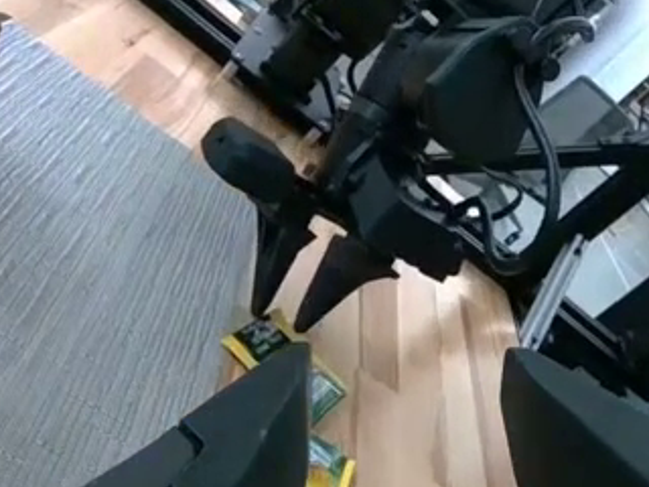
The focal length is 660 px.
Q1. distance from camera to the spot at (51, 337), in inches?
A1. 13.0 inches.

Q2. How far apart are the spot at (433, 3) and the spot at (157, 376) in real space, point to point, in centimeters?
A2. 26.3 centimeters.

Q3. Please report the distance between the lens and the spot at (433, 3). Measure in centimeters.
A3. 38.4 centimeters.

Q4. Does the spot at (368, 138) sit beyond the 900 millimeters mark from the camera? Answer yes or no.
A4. No.

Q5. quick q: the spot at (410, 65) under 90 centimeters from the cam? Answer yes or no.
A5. Yes.

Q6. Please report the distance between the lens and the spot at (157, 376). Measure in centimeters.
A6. 35.7 centimeters.

